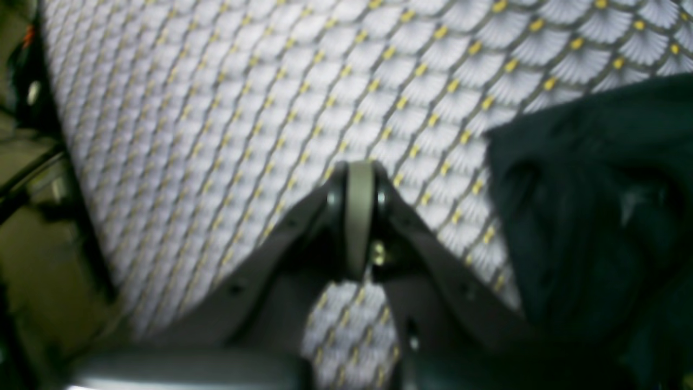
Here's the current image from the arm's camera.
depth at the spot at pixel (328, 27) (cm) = 23
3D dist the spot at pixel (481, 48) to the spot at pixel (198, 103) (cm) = 25
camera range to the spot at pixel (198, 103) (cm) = 28
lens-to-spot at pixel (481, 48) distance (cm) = 20
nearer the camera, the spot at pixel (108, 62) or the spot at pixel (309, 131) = spot at pixel (309, 131)
